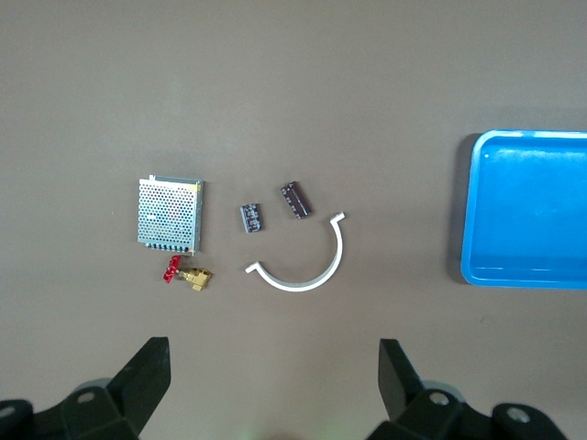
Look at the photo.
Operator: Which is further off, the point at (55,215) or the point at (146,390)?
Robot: the point at (55,215)
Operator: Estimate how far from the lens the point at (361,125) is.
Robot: 60.5 cm
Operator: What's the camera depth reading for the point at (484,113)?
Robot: 59.5 cm
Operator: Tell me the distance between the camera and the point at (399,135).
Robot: 60.6 cm
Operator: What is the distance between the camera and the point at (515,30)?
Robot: 57.4 cm
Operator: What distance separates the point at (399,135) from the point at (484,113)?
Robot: 14.7 cm
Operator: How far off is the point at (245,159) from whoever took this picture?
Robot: 62.0 cm
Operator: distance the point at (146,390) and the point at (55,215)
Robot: 65.2 cm
